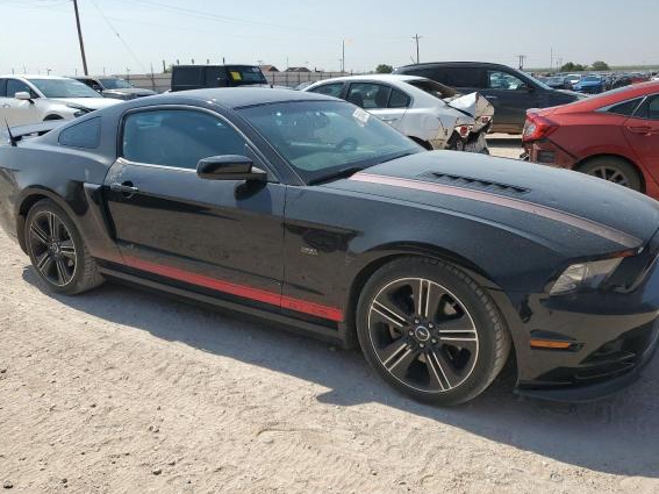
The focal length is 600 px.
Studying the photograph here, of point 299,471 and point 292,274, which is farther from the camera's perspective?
point 292,274

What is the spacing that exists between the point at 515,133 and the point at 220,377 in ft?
33.5

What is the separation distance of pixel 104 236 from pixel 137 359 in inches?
39.0

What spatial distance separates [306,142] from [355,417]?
63.8 inches

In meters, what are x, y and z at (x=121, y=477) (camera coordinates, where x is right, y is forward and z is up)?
(-0.85, 2.49, -0.94)

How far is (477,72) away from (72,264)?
9.84 metres

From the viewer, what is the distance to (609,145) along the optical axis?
6.04 meters

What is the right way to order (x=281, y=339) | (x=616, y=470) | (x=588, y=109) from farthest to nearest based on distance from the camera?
(x=588, y=109)
(x=281, y=339)
(x=616, y=470)

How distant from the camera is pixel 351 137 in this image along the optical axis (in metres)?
3.82

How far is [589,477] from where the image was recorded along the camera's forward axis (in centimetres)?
238

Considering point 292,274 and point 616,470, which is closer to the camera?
point 616,470

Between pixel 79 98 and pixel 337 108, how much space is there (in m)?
9.74

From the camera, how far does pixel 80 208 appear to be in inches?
162

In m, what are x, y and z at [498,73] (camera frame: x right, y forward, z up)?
(3.42, 12.02, 3.52)

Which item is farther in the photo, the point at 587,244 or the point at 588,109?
the point at 588,109

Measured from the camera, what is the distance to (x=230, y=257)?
3412 mm

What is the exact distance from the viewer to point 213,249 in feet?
11.4

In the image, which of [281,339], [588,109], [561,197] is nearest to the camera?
[561,197]

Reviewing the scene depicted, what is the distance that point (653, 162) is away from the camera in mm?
5855

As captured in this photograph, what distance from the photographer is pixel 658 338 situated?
2.88 metres

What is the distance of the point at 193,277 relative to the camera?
364 cm

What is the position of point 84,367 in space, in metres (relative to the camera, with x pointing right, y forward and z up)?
(-1.38, 3.41, -0.68)

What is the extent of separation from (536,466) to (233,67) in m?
16.1
